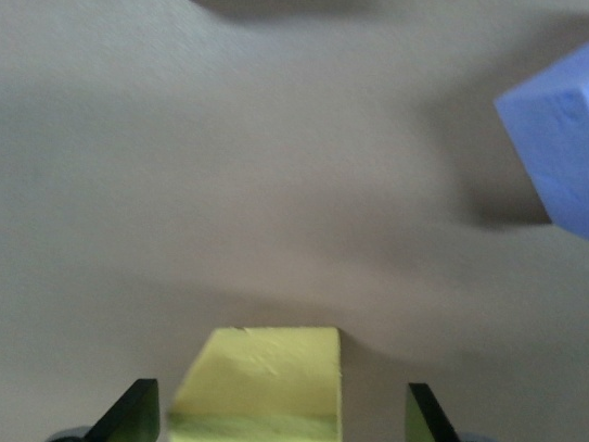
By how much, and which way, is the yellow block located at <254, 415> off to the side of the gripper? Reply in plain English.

From here, 0.8 centimeters left.

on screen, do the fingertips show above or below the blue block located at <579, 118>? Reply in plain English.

The fingertips appear below the blue block located at <579, 118> in the photo.

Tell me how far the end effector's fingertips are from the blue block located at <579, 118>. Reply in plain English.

Approximately 13.7 centimeters.

